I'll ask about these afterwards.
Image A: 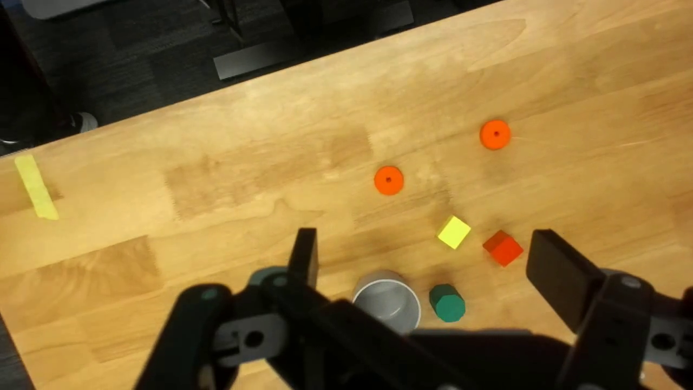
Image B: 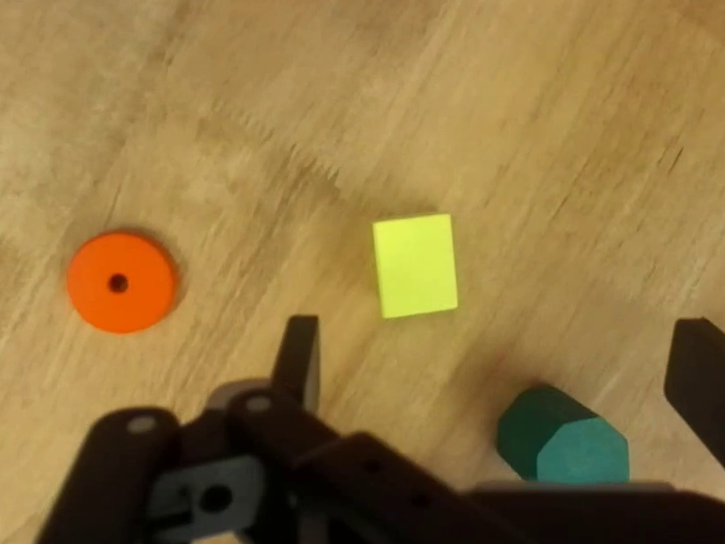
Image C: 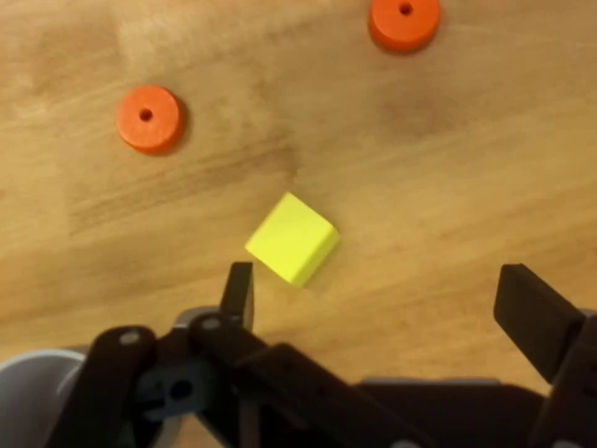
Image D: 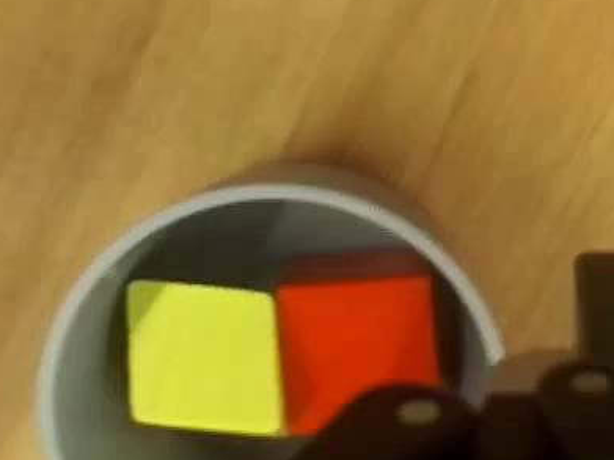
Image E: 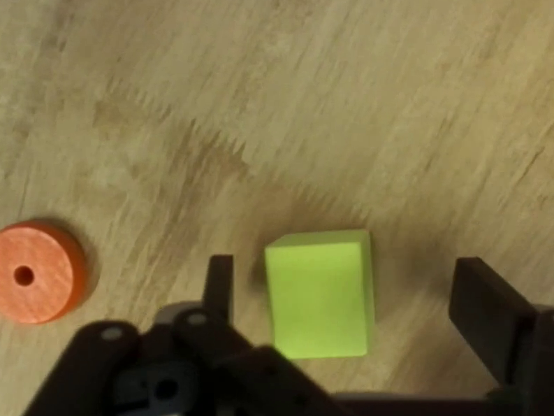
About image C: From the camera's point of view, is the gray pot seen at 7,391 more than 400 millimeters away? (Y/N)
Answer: N.
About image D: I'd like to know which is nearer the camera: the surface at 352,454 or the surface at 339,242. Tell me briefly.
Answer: The surface at 352,454 is closer.
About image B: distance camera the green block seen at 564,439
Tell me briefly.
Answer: Its depth is about 238 millimeters.
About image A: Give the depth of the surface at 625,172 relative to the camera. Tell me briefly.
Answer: Its depth is about 520 millimeters.
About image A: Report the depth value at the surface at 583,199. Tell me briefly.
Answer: Its depth is about 525 millimeters.
